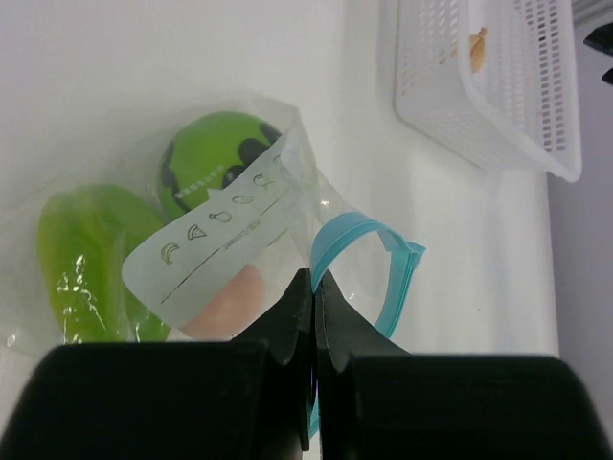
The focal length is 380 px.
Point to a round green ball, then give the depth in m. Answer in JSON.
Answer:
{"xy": [215, 158], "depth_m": 0.175}

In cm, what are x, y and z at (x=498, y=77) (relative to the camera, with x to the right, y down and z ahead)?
(26.7, -21.9, 52.9)

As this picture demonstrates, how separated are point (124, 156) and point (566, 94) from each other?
51.4cm

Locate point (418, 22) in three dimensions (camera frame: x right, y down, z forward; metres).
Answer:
(0.109, -0.212, 0.377)

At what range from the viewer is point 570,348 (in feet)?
2.011

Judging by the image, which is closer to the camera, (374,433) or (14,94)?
(374,433)

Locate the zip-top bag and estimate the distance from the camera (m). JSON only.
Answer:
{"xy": [231, 231], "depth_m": 0.147}

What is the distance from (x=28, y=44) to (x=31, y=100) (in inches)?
1.23

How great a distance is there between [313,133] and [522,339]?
1.402 ft

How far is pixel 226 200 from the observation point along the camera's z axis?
150mm

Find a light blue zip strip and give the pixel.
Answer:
(398, 282)

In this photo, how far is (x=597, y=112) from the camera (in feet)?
2.081

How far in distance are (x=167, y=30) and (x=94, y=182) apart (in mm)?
118

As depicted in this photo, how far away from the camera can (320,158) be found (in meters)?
0.324

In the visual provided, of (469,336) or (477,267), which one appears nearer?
(469,336)

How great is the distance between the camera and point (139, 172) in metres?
0.230

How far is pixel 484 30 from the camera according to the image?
1.439 feet

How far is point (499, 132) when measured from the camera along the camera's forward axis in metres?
0.340

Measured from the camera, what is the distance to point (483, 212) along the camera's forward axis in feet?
1.618

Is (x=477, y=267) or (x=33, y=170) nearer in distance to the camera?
(x=33, y=170)
